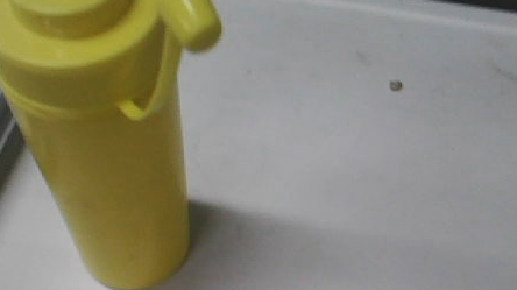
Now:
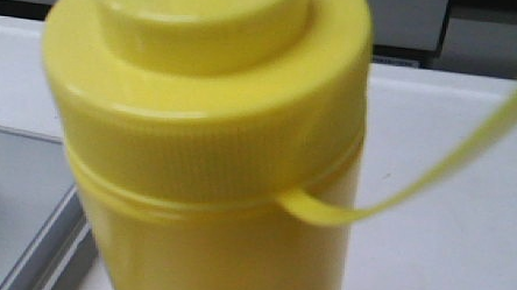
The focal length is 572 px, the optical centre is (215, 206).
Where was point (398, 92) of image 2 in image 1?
[264, 0]
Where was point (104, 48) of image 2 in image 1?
[15, 21]
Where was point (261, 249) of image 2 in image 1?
[116, 132]
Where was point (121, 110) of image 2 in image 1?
[28, 60]
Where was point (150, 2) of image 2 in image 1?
[39, 0]
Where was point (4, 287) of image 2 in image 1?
out of view
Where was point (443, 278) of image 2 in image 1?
[281, 149]
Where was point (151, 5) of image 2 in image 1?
[39, 2]
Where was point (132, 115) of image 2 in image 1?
[34, 63]
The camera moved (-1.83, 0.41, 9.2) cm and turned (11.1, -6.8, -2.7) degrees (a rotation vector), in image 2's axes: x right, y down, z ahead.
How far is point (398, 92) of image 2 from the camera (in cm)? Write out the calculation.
Same point in image 1: (264, 0)
Lens distortion: small
With the camera's turn undone = (264, 0) rotated by (-11.1, 6.8, 2.7) degrees = (336, 120)
Shift in x = 336 − 398 = -62 px
Pixels from centre = 336 − 215 = 121 px
Depth = (focal length × move right − pixels from centre × move ahead) / shift = (572 × (-1.83) − 121 × 9.2) / (-62) = (-1046.76 − 1113.2) / (-62) = -2159.96 / (-62) = 34.8 cm
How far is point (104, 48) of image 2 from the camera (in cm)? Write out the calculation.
Same point in image 1: (15, 21)
Lens distortion: small
With the camera's turn undone = (15, 21) rotated by (-11.1, 6.8, 2.7) degrees = (101, 135)
Shift in y = 135 − 48 = 87 px
Pixels from centre = 135 − 206 = -71 px
Depth = (focal length × move down − pixels from centre × move ahead) / shift = (572 × 0.41 − (-71) × 9.2) / 87 = (234.52 − (-653.2)) / 87 = 887.72 / 87 = 10.2 cm
